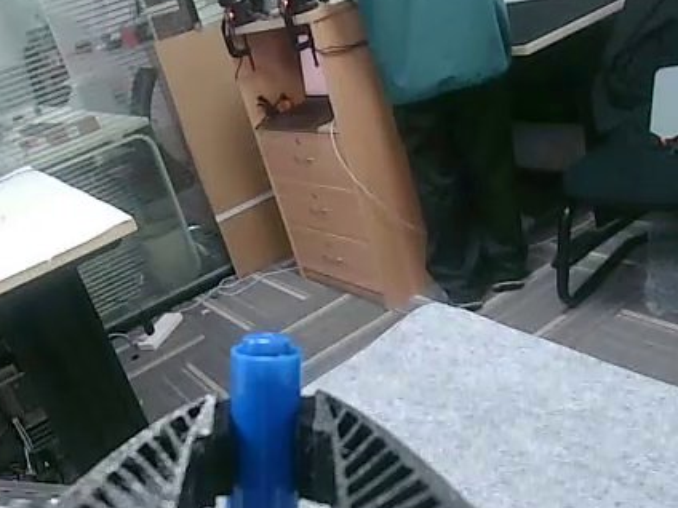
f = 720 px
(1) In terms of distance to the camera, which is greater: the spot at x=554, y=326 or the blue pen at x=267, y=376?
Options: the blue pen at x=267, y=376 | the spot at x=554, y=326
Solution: the spot at x=554, y=326
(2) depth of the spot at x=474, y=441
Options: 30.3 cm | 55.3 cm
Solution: 55.3 cm
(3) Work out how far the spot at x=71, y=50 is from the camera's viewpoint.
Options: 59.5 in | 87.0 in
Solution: 87.0 in
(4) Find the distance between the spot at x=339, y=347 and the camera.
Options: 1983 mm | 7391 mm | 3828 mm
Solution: 1983 mm
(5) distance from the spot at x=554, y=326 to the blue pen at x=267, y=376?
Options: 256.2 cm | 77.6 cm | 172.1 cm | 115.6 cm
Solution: 172.1 cm
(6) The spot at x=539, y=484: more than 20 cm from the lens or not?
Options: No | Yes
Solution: Yes
